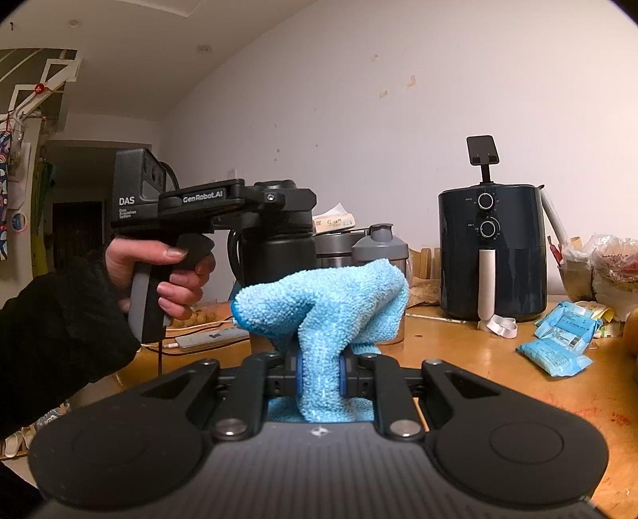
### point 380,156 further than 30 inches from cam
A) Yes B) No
A)

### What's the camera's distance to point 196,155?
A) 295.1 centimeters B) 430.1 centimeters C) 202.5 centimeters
C)

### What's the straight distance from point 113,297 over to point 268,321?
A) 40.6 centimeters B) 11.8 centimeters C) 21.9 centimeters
C)

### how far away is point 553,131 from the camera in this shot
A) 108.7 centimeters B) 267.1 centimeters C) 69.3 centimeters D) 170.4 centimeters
C)

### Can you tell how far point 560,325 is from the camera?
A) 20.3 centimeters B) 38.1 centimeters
B)

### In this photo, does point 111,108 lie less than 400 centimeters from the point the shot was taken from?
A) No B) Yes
B)

